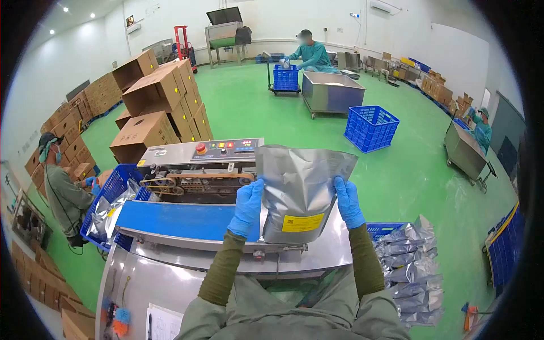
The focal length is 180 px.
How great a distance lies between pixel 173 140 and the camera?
1123 mm

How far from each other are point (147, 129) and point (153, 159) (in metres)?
0.405

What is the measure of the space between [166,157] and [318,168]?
58.6 centimetres

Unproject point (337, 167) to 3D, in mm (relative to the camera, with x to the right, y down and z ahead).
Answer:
(162, -13, 369)

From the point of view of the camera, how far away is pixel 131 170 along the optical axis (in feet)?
3.292

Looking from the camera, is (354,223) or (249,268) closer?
(354,223)

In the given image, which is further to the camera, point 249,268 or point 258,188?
point 249,268

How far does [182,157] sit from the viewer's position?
61.7cm

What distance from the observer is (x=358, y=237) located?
367mm

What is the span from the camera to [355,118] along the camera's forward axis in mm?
1778

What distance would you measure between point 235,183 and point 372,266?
50.0 cm

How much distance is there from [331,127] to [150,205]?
2.220m

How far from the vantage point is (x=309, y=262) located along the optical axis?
1.964ft

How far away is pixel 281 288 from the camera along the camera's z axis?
2.919 ft

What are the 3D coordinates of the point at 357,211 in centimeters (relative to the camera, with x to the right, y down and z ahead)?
(22.7, 9.3, 38.0)

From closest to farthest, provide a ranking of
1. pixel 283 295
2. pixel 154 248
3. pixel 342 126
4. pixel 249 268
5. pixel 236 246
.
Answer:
pixel 236 246 < pixel 249 268 < pixel 154 248 < pixel 283 295 < pixel 342 126

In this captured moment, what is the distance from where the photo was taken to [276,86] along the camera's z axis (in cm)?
314.3

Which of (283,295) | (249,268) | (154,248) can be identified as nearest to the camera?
(249,268)

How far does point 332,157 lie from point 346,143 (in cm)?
183.0

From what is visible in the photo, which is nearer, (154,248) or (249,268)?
(249,268)

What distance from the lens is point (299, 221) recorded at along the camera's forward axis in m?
0.400

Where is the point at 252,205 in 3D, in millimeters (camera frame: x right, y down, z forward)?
(-27, 67, 367)

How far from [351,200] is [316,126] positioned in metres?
2.225
